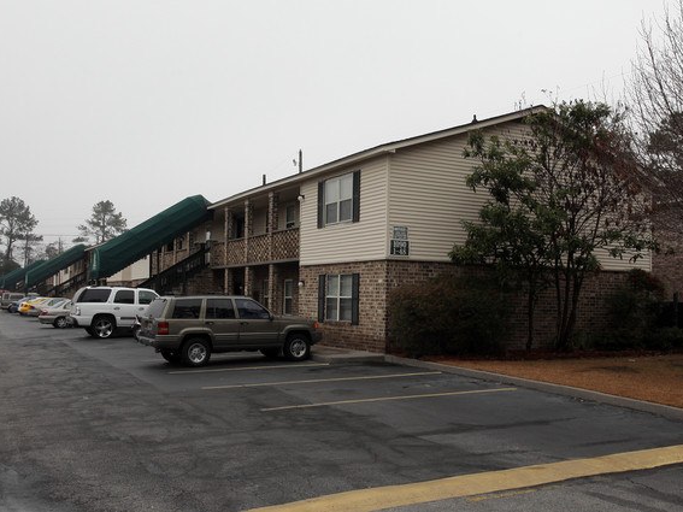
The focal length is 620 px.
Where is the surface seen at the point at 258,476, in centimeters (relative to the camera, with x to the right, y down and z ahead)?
(-81, 215, 604)

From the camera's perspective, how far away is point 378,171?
17.6 meters

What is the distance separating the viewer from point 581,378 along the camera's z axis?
1250cm

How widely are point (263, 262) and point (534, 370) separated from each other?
13245 millimetres

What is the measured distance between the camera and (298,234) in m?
22.3

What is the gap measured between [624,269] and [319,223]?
1014cm

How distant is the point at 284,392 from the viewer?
1114 centimetres

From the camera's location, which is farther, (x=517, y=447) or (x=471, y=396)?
(x=471, y=396)

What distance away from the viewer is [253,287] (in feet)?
91.4

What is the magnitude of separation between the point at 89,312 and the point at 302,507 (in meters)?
19.6

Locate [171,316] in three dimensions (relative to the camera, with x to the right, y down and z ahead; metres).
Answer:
(-3.93, 1.39, 14.28)

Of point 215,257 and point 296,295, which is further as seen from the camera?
point 215,257

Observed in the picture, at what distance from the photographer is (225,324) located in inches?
586

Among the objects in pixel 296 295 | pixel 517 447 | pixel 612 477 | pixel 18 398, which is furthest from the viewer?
pixel 296 295

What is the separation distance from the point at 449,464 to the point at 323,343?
1320cm

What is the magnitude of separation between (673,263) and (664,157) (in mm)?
13837

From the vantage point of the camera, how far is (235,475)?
19.9 ft

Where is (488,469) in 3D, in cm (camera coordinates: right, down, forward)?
(153, 222, 647)

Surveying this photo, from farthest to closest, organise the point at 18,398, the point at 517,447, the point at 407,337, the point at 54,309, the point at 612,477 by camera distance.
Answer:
the point at 54,309
the point at 407,337
the point at 18,398
the point at 517,447
the point at 612,477

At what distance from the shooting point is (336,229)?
1936cm

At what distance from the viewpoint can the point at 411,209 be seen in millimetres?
17432

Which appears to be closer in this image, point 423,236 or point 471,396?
point 471,396

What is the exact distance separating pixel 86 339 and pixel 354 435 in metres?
17.7
